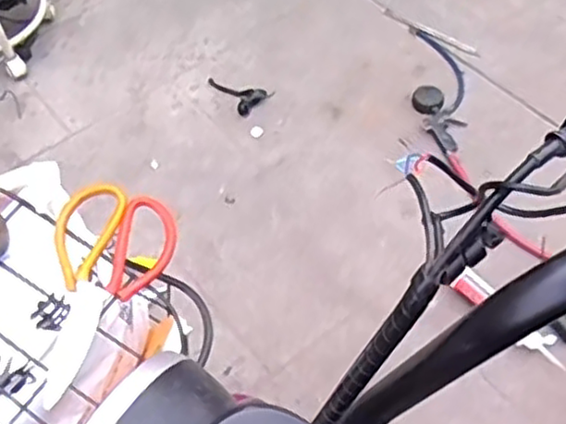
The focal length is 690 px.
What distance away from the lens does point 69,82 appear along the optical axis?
172.5 cm

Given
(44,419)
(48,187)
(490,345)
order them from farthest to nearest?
(48,187) > (44,419) > (490,345)

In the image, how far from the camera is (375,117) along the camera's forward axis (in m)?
1.579

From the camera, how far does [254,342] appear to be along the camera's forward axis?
1.325 meters

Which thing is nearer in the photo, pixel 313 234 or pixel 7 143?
pixel 313 234

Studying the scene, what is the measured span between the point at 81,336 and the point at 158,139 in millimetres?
1025

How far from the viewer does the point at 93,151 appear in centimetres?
156.9

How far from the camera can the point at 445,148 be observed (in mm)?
1551

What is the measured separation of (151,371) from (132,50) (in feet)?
4.858

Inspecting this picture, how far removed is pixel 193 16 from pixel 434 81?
66.7 centimetres

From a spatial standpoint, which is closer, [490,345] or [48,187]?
[490,345]

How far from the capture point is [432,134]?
1551 mm

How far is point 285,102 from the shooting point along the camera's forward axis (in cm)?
164.6

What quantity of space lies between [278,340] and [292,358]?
0.043 meters

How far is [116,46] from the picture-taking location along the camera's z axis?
1.805 metres

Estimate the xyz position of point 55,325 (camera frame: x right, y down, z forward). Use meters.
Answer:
(-0.200, 0.100, 0.603)

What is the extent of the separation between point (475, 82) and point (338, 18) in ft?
1.298

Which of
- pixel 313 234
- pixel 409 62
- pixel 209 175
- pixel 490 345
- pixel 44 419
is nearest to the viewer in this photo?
pixel 490 345

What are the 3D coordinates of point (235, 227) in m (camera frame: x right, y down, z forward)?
(-0.104, 0.034, 1.500)

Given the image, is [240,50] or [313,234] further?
[240,50]

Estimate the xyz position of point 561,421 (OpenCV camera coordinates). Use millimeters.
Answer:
(465, 350, 1166)

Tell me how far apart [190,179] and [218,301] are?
0.310m

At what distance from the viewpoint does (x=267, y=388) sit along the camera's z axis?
4.249ft
